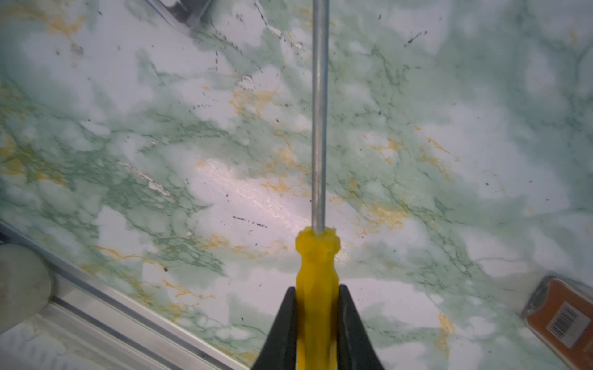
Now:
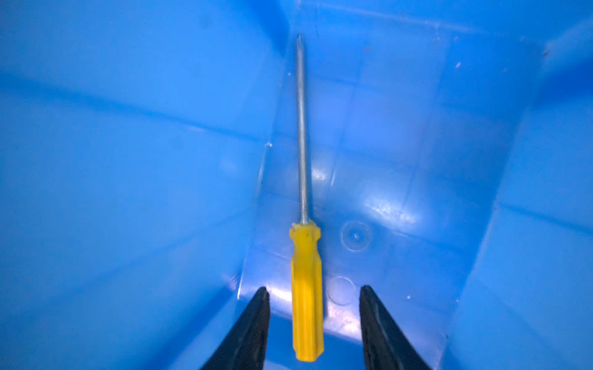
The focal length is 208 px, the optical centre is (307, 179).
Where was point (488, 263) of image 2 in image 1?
out of view
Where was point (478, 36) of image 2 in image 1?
out of view
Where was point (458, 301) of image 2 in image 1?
out of view
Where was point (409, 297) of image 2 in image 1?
out of view
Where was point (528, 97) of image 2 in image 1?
out of view
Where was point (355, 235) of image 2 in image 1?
out of view
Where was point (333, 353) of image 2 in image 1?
out of view
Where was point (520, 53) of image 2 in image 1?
out of view
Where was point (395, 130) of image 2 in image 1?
out of view
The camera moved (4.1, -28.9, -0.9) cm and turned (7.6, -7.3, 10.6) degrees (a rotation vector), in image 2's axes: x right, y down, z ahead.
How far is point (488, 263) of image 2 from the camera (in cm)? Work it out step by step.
In image 1: out of view, so can't triangulate
Estimated depth ~ 10.4 cm
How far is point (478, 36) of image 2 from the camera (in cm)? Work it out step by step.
In image 1: out of view, so can't triangulate
Estimated depth ~ 10.3 cm
